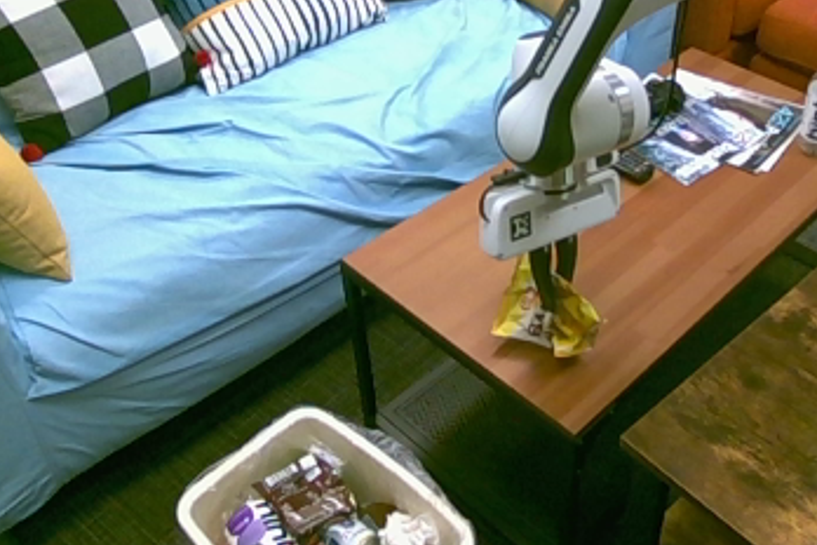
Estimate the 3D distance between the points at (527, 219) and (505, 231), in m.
0.033
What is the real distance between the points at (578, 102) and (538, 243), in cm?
25.0
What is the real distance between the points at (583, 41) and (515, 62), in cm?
18.7
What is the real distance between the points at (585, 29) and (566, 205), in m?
0.307
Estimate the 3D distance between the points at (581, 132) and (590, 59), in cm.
9.1
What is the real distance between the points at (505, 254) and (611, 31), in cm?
32.8
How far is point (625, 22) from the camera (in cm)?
86.6
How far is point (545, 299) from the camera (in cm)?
115.5
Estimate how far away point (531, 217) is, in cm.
109.3
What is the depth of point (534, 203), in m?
1.089
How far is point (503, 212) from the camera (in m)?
1.061
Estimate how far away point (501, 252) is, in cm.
107.2
